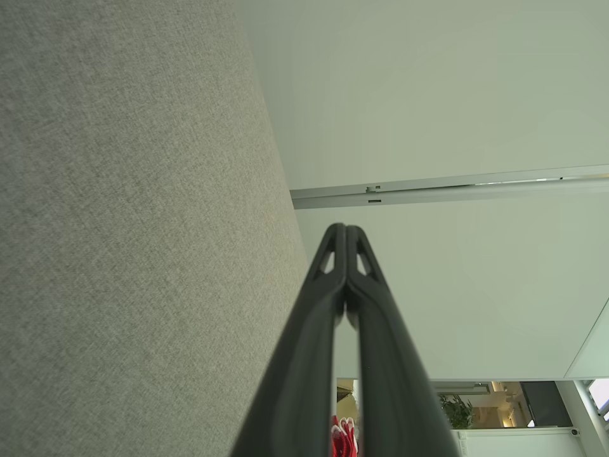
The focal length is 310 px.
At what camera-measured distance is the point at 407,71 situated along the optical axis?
20.64 inches

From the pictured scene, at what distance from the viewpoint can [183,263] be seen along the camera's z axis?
206mm

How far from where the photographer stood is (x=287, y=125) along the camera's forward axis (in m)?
0.65

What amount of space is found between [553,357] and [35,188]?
1.39 m

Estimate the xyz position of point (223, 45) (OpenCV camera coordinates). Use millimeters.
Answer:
(-70, -158, 269)

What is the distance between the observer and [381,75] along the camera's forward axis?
21.20 inches

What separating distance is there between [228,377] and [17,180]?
19.7 cm

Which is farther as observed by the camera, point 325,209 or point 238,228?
point 325,209

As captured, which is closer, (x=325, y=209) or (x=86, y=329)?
(x=86, y=329)

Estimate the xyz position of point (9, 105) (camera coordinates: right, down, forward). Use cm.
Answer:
(-10.8, -4.5, 11.7)

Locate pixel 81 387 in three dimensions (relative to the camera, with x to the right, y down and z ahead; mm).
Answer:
(-99, 71, 144)

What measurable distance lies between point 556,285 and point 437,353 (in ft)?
1.58

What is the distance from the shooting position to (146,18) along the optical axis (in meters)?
0.18

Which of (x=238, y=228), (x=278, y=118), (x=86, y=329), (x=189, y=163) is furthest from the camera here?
(x=278, y=118)

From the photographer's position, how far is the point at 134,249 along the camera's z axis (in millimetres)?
171

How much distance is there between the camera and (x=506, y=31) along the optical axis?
0.45m

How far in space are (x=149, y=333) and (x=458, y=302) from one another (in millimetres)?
936

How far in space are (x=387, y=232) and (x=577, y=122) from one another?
17.96 inches

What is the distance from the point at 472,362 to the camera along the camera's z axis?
1.10 metres

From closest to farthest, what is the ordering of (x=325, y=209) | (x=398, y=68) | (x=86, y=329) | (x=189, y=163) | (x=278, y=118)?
(x=86, y=329) → (x=189, y=163) → (x=398, y=68) → (x=278, y=118) → (x=325, y=209)

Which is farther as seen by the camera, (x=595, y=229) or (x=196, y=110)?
(x=595, y=229)

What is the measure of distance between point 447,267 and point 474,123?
0.42m

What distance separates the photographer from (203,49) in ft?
0.78
